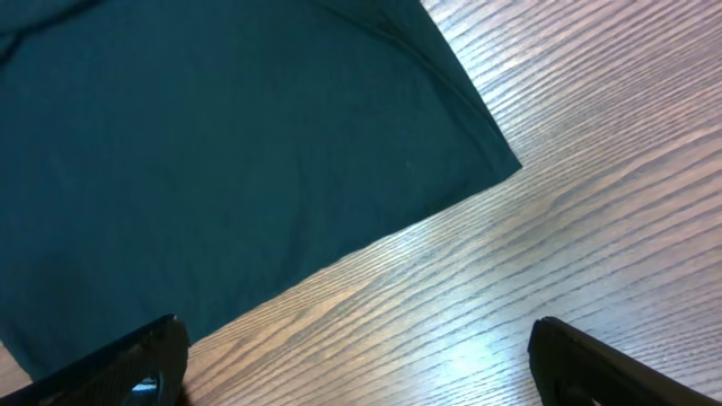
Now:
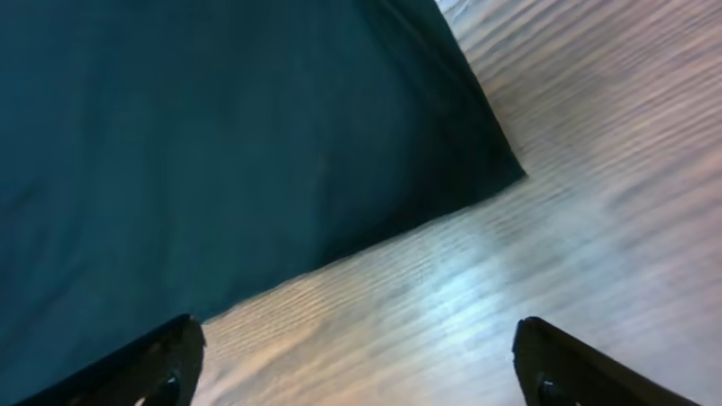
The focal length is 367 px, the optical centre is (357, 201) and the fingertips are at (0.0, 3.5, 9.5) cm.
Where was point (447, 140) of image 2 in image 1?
[472, 144]
